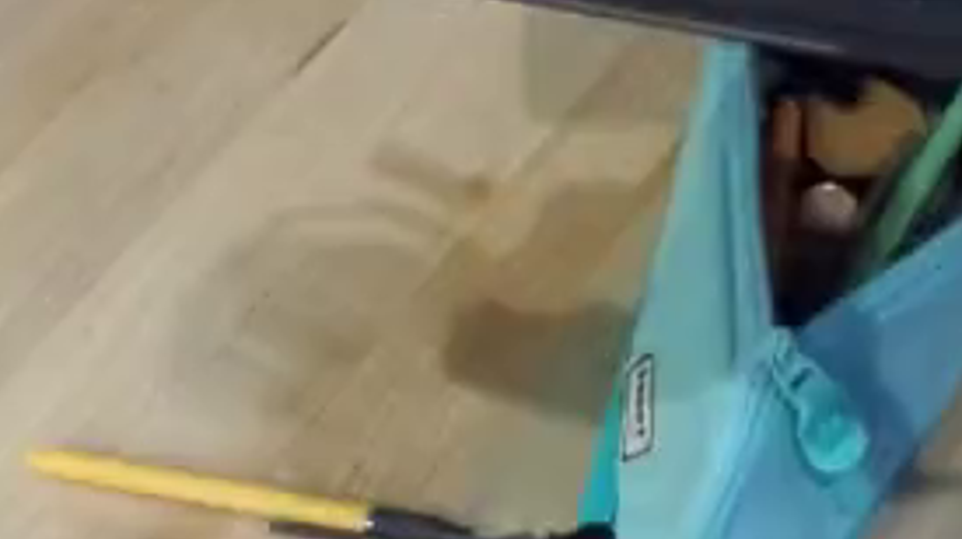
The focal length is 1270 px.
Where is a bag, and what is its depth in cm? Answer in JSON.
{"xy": [767, 418], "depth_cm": 32.9}
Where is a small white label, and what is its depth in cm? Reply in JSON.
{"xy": [638, 428], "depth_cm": 38.5}
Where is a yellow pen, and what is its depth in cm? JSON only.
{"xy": [309, 516], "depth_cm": 40.6}
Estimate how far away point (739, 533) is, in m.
0.345
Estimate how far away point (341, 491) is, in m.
0.418
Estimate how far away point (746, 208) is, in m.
0.345
